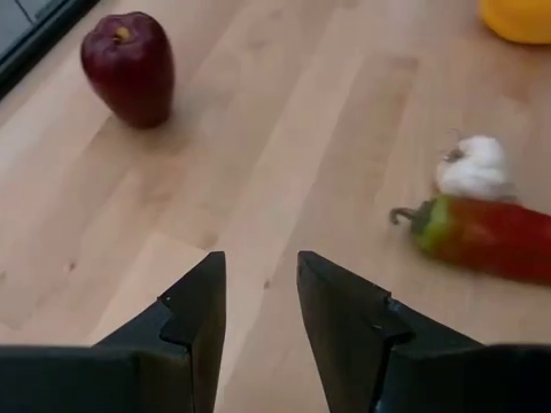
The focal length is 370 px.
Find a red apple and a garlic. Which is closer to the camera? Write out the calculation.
Red apple: at (129, 67), depth ≈ 26.2 cm
Garlic: at (473, 166), depth ≈ 23.8 cm
Compare the depths: 23.8 < 26.2
Answer: garlic
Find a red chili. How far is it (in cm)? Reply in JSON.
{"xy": [505, 236], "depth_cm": 22.1}
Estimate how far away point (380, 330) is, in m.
0.062
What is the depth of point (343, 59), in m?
0.350
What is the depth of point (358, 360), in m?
0.068
